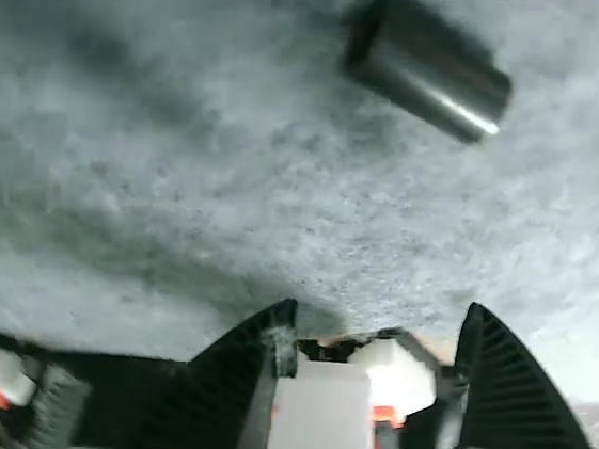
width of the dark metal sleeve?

0.021m

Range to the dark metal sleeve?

0.097m

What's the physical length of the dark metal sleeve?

0.038m

